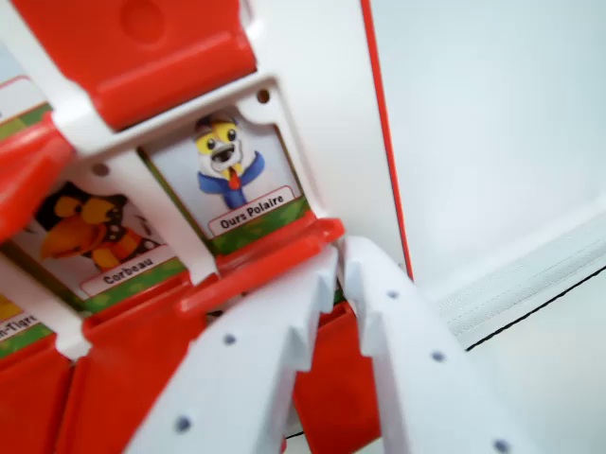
1. Not the pixel distance, the real one: how far is the white game board at (327,113) from the pale table at (492,123)?
Looks like 6.5 centimeters.
2. Not the pixel distance, the real one: how far is the point at (521,89) from the point at (192,328)?
Looks like 11.1 centimeters.
3. Not the pixel distance, the real one: how far is the point at (451,147) from the point at (436,305)?
Looks like 5.8 centimeters.
